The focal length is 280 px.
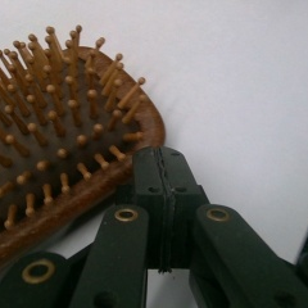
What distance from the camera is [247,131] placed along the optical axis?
0.13m

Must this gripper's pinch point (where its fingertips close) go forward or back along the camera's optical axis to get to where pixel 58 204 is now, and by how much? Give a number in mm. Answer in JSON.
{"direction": "back", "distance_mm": 22}

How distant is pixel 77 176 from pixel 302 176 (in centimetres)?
9.1

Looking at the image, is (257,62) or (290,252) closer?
(290,252)

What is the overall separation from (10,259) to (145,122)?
69mm

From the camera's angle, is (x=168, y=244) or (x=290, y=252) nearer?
(x=168, y=244)

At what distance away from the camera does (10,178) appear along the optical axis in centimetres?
9.5

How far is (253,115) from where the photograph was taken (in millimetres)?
137

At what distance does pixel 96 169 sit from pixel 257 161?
0.231 ft

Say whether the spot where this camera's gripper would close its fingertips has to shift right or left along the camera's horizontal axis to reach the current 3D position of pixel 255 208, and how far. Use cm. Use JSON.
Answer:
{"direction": "right", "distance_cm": 4.2}

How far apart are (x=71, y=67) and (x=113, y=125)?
0.111 ft

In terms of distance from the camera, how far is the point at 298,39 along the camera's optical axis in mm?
158

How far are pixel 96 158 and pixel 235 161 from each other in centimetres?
6.2

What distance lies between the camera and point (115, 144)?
105 millimetres

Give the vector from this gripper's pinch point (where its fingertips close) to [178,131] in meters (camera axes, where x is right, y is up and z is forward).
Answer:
(0.013, 0.018, 0.022)

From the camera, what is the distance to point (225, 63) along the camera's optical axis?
15.4 centimetres

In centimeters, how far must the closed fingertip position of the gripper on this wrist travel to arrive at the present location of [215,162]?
3.1

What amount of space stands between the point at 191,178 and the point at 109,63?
7.8cm

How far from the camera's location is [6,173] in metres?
0.10

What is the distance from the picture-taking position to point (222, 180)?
0.401 feet

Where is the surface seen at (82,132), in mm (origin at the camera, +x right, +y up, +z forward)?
(-28, 8, 105)

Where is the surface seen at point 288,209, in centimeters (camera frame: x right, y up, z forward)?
(5.2, -2.2, 11.5)

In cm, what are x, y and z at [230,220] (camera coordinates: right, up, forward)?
(1.8, -1.6, 7.0)

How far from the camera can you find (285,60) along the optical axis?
152 mm

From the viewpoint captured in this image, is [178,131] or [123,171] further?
[178,131]

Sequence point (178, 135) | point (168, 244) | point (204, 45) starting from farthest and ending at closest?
point (204, 45) → point (178, 135) → point (168, 244)

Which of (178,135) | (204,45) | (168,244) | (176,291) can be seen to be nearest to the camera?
(168,244)
